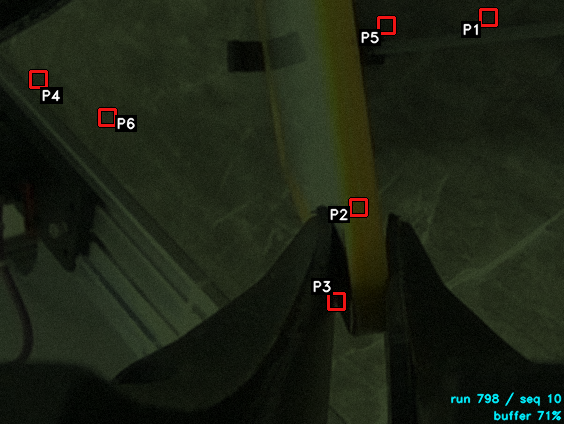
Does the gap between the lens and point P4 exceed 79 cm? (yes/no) No.
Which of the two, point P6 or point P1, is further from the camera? point P6
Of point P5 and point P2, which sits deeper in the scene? point P5
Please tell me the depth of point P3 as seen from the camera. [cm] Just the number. 13.7
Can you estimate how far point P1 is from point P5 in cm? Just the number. 4.7
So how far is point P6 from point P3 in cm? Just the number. 35.5
